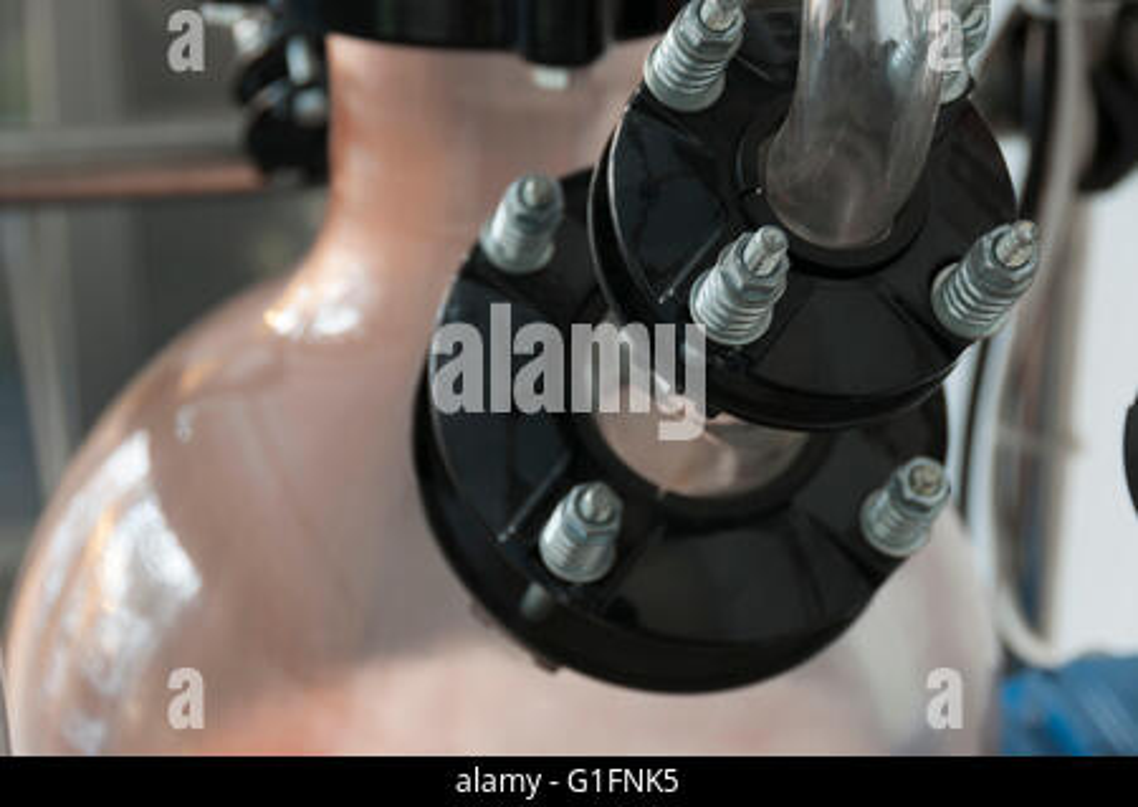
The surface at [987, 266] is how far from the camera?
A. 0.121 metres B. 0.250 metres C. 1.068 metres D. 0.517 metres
D.
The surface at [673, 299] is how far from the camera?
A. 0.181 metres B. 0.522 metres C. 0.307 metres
B.
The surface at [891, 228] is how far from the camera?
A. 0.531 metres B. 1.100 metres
A.
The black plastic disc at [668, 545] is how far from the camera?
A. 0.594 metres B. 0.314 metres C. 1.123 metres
A.
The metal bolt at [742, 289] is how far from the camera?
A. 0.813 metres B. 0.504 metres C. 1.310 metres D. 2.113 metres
B.
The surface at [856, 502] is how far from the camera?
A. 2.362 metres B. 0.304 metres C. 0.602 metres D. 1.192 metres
C.
